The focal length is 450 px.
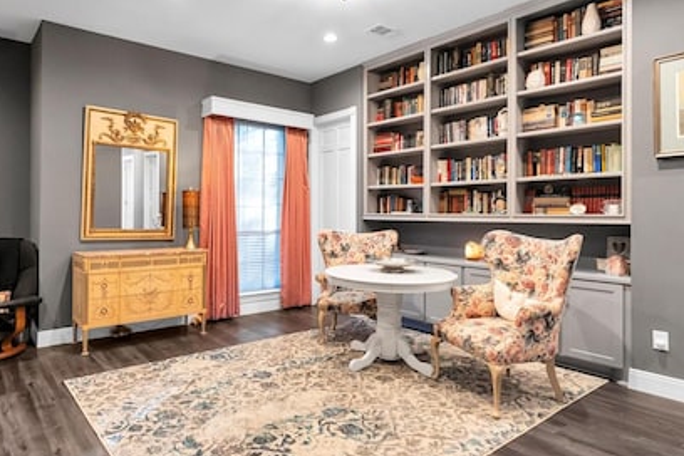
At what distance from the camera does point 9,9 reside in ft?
10.9

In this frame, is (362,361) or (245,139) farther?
(245,139)

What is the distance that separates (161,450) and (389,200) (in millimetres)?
3649

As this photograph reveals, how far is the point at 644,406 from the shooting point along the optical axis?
2.99m

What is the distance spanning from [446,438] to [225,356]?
6.17 ft

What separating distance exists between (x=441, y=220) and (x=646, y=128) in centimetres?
179

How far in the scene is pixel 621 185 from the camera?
3549mm

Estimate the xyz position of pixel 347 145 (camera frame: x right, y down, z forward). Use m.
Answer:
(0.02, -0.99, 5.39)

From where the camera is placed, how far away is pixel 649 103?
3285 mm

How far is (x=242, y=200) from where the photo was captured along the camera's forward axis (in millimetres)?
5217

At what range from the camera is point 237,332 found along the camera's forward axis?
4.28m

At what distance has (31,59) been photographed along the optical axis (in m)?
3.97

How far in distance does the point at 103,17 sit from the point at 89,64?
48 centimetres

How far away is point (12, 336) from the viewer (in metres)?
3.28

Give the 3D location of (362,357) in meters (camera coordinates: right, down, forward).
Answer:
(0.13, 0.98, 3.40)

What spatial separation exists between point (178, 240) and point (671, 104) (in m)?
4.16

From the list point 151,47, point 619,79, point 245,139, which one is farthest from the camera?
point 245,139

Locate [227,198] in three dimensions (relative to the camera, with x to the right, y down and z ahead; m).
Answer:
(-1.32, -0.33, 4.87)

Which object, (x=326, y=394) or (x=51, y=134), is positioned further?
(x=51, y=134)

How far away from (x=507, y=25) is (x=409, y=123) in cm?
132

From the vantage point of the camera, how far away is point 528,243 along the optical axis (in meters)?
3.35

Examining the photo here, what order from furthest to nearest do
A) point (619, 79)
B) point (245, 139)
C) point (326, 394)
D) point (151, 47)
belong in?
point (245, 139)
point (151, 47)
point (619, 79)
point (326, 394)

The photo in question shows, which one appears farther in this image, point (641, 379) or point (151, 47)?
point (151, 47)
